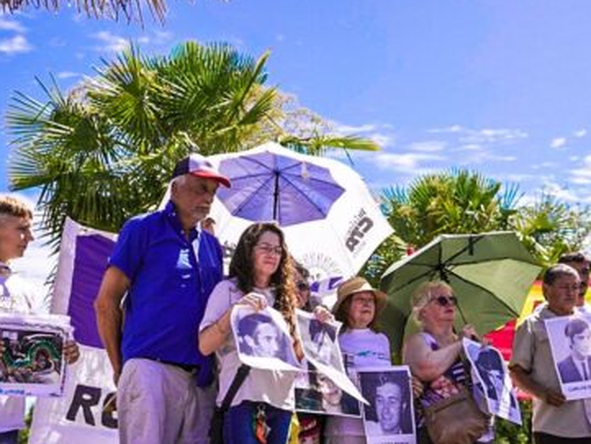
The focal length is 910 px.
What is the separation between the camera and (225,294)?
168 inches

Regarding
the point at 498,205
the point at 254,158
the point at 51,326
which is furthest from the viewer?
the point at 498,205

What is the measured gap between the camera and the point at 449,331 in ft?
18.0

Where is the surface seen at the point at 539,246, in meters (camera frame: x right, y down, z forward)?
(5.10, 0.51, 18.79)

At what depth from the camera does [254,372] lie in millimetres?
4098

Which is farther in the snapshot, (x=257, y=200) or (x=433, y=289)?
(x=257, y=200)

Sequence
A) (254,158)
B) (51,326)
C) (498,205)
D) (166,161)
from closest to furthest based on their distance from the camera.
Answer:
(51,326) < (254,158) < (166,161) < (498,205)

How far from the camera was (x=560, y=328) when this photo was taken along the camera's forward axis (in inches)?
213

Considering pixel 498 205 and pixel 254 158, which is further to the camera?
pixel 498 205

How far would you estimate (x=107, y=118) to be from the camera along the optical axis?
44.5ft

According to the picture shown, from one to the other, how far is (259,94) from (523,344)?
8.87 m

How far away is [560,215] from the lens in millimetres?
19918

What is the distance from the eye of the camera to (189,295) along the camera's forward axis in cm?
433

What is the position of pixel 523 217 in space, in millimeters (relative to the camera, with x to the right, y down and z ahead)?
(4724, -102, 18713)

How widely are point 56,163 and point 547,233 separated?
10.7 metres

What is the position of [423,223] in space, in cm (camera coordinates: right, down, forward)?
(249, 3, 1766)

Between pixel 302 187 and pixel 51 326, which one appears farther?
pixel 302 187

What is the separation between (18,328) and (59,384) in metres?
0.29

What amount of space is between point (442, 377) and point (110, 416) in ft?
12.6

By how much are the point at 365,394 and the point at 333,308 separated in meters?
0.77

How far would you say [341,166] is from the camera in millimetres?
8884

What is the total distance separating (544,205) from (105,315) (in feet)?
54.9

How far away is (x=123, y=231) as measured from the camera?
4.45 meters
